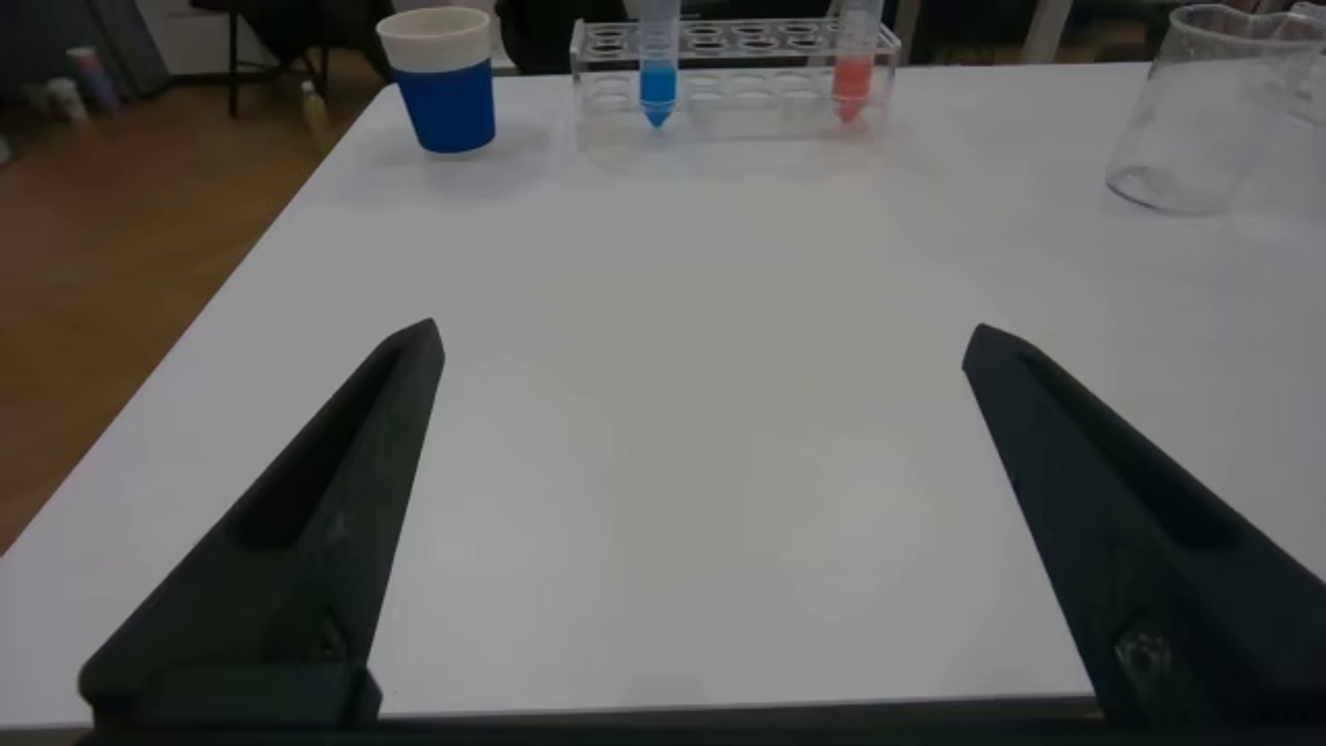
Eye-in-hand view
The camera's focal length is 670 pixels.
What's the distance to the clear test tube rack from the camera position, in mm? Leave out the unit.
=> 566
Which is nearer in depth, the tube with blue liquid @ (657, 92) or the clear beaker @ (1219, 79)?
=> clear beaker
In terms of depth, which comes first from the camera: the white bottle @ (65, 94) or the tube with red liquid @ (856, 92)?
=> tube with red liquid
